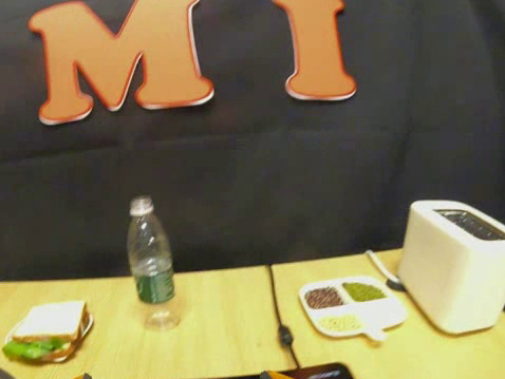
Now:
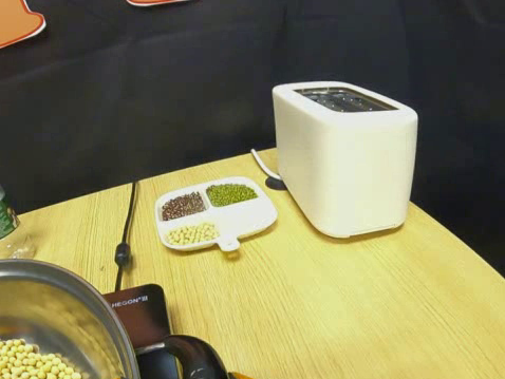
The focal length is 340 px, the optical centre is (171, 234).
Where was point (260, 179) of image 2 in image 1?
[382, 281]
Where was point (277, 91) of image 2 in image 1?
[415, 206]
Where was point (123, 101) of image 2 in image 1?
[269, 187]
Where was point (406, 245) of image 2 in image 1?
[496, 341]
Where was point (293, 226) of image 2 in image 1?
[415, 322]
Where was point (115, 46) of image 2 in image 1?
[273, 134]
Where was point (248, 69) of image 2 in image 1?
[375, 173]
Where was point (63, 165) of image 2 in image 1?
[198, 236]
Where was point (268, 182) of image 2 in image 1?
[389, 283]
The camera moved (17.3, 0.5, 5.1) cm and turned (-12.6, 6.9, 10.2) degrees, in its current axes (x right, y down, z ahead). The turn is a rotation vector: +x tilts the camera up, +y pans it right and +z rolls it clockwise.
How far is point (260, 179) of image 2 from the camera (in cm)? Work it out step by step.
Match in image 1: (382, 281)
Lens distortion: too large to triangulate
Estimated depth ≈ 50.1 cm
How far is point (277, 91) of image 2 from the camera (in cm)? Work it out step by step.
Match in image 1: (415, 206)
Lens distortion: too large to triangulate
Estimated depth ≈ 37.3 cm
